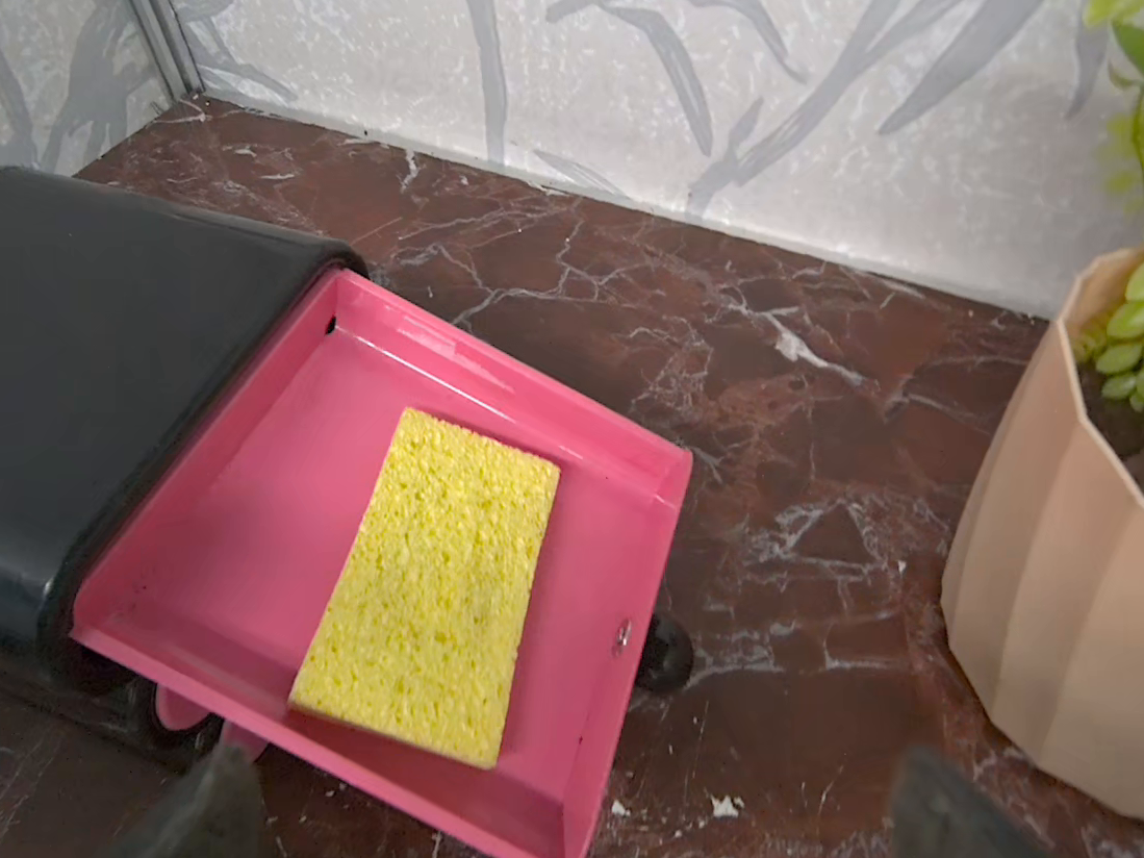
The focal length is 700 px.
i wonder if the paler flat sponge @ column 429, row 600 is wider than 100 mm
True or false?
False
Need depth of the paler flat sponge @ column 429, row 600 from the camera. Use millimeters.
276 mm
